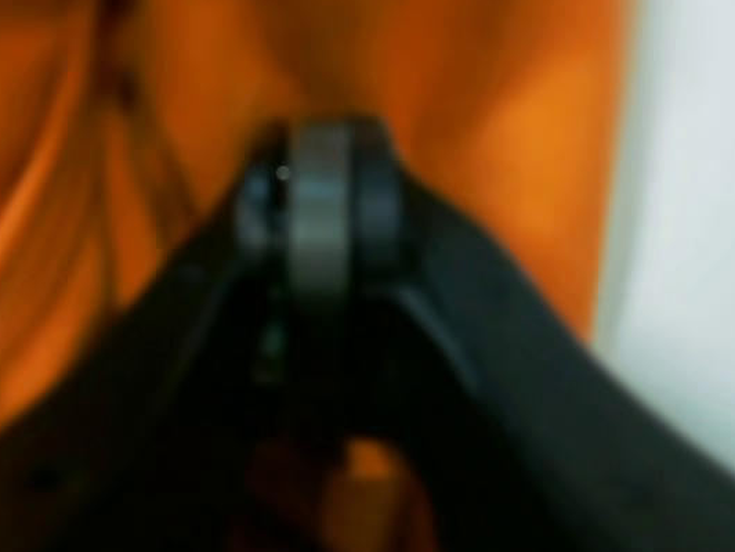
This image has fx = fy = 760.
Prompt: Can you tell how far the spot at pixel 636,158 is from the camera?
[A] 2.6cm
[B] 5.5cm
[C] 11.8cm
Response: C

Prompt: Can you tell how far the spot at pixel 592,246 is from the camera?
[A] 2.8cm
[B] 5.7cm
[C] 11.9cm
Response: C

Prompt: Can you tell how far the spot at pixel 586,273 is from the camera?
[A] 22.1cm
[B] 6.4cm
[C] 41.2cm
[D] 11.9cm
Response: D

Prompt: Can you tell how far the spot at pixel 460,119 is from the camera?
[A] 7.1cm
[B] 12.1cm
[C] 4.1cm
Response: B

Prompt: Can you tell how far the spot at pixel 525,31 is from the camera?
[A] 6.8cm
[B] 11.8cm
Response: B

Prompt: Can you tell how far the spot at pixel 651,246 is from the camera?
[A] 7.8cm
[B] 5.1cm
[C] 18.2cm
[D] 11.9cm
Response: D

